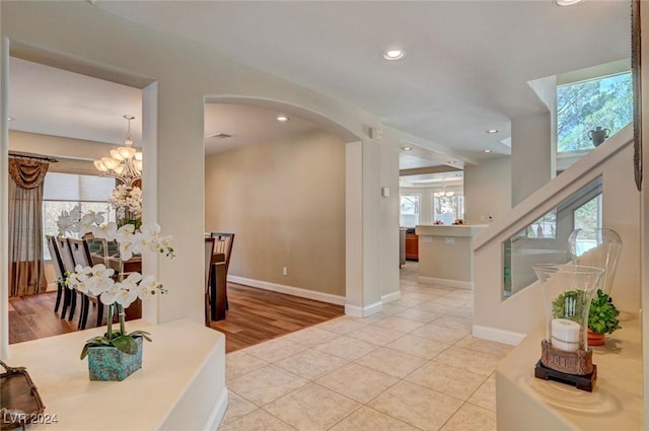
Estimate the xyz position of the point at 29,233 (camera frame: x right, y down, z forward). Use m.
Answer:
(-4.76, 0.30, 5.60)

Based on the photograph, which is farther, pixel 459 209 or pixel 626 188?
pixel 459 209

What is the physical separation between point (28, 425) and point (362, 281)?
11.0 ft

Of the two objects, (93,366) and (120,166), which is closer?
(93,366)

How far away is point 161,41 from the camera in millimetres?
2412

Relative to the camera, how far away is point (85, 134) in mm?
5402

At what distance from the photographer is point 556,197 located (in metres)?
3.05

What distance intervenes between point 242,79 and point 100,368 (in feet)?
7.48

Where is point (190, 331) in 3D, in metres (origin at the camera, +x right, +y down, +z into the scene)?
(-0.88, 0.75, 2.26)

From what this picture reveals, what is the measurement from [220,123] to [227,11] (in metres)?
2.76

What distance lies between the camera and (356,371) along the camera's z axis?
2.72 m

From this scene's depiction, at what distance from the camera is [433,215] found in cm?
1279

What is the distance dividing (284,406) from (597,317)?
72.4 inches

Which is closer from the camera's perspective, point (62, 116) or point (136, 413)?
point (136, 413)

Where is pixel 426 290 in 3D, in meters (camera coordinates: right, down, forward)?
(1.70, 1.25, 5.79)

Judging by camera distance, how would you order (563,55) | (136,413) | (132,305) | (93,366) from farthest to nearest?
(132,305) > (563,55) > (93,366) > (136,413)

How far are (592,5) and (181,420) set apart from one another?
3228 mm

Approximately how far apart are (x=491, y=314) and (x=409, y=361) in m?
1.11

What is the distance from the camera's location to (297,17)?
2.25m

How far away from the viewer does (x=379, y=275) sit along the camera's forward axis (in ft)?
15.0

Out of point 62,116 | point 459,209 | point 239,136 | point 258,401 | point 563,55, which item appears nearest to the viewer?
point 258,401

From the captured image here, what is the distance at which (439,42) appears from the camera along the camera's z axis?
8.39 feet

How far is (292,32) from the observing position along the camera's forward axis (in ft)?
8.00
